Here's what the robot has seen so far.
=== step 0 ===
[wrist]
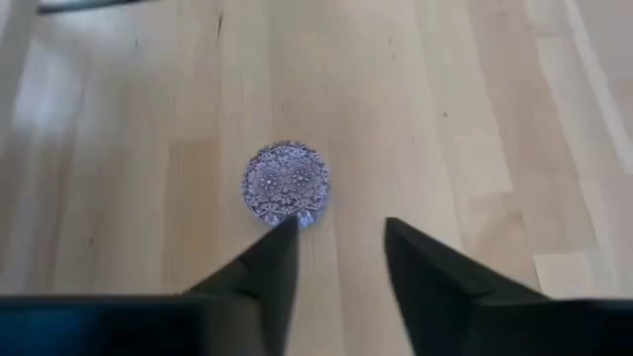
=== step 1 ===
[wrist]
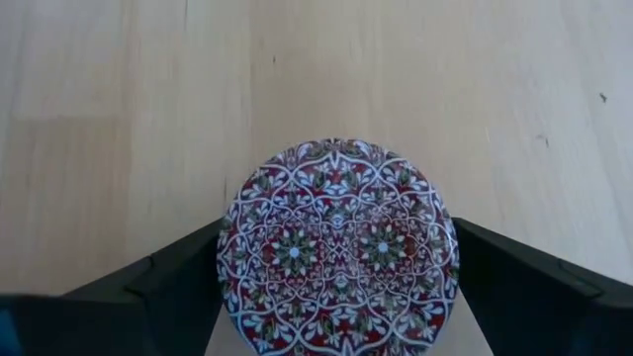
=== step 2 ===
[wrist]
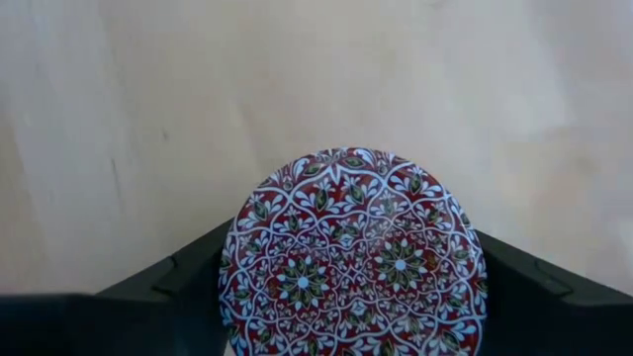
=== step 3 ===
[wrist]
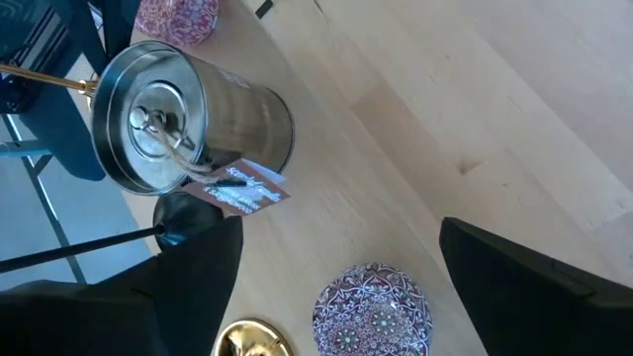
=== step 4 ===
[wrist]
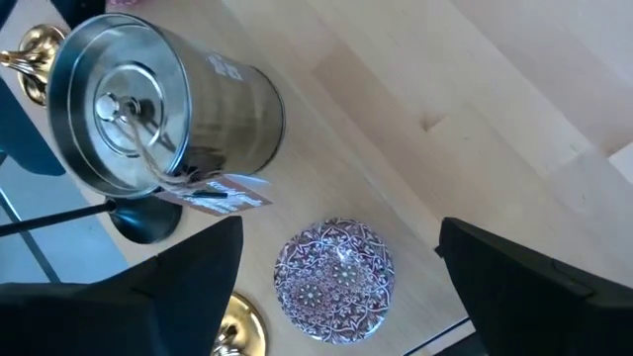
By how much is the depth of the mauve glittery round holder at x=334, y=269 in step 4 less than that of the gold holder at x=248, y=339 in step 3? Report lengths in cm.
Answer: 7.0 centimeters.
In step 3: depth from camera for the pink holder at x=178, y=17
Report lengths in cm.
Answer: 22.1 centimeters.
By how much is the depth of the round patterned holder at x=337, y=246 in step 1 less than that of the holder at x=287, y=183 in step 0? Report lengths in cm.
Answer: 14.8 centimeters.
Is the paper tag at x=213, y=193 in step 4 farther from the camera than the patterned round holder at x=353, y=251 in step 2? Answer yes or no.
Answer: Yes.
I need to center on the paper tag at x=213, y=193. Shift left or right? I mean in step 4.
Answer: Left.
